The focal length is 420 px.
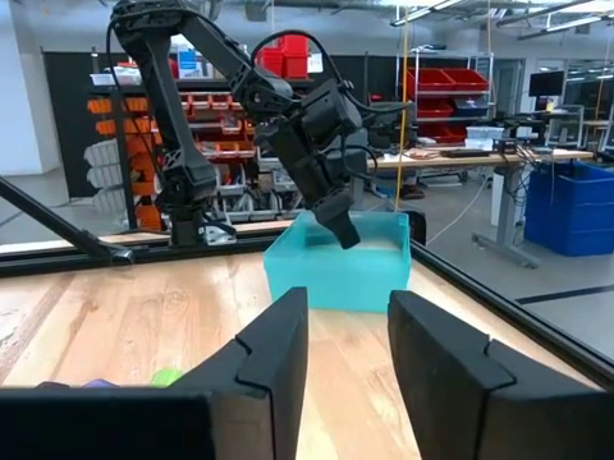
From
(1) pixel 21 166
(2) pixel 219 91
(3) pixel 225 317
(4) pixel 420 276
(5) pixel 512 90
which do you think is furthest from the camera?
(5) pixel 512 90

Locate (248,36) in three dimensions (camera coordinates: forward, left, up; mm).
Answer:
(4745, 670, 2231)

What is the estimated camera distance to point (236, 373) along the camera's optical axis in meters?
0.061

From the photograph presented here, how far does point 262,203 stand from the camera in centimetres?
235.9

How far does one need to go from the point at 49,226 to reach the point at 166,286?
21.7 centimetres

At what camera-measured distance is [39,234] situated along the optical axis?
10.224 ft

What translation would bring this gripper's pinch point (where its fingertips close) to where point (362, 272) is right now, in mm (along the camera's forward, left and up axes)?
(383, -56, -32)

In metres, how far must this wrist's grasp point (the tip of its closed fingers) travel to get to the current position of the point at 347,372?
0.310

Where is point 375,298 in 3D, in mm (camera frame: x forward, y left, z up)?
(500, -83, -83)

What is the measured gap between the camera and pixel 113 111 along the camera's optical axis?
2.390 metres

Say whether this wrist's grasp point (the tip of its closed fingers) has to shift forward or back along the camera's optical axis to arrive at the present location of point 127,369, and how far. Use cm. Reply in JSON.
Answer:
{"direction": "forward", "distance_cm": 29.4}

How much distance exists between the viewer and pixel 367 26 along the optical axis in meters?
4.971

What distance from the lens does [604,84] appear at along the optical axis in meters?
5.082

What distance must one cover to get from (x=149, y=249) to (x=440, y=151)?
235.2 centimetres

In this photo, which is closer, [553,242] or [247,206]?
[247,206]

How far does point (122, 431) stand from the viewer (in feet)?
0.116

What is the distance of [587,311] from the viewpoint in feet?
7.029

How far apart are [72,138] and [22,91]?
1.277 metres

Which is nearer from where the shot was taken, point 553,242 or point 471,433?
point 471,433

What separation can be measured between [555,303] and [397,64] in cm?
357.1

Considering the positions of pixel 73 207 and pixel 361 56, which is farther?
pixel 361 56

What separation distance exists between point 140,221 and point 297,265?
231.0 cm

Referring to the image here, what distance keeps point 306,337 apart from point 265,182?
2268mm

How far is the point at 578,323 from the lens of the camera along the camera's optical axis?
6.671 feet

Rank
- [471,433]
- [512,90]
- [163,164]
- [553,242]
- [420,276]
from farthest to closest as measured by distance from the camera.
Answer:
[512,90], [553,242], [163,164], [420,276], [471,433]

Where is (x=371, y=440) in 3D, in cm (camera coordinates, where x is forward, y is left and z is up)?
(31.3, -4.9, -16.0)

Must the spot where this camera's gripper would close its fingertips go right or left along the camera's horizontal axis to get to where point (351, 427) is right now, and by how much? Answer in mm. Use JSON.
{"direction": "right", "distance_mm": 24}
